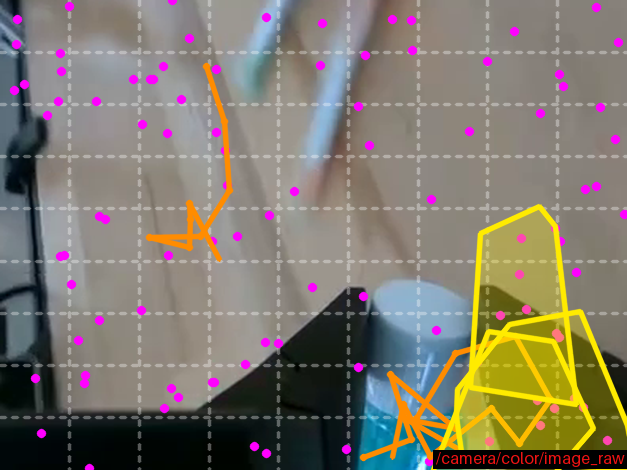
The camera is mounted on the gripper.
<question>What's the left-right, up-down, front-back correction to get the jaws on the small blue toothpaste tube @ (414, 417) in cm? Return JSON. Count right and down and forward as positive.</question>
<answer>{"right_cm": -0.2, "down_cm": 1.6, "forward_cm": -1.5}</answer>
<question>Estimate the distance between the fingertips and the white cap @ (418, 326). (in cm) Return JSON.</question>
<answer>{"estimate_cm": 1.3}</answer>
